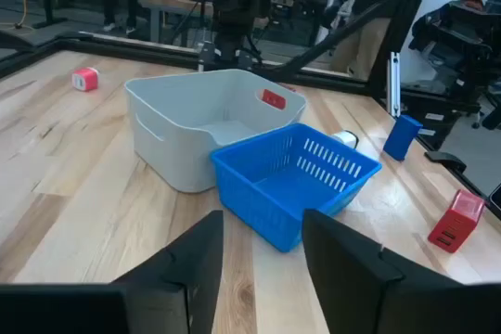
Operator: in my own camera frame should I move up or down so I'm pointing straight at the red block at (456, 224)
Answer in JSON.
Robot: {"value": "down"}
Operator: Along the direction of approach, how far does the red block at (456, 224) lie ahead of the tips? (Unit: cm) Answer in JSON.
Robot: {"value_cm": 16.4}
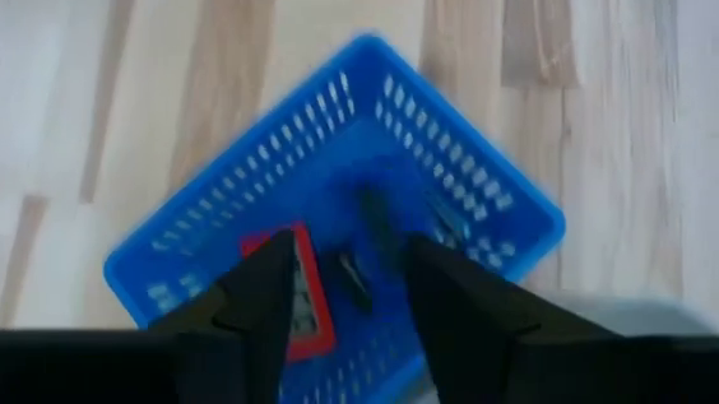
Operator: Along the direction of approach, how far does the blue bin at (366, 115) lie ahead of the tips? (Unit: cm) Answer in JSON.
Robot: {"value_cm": 12.7}
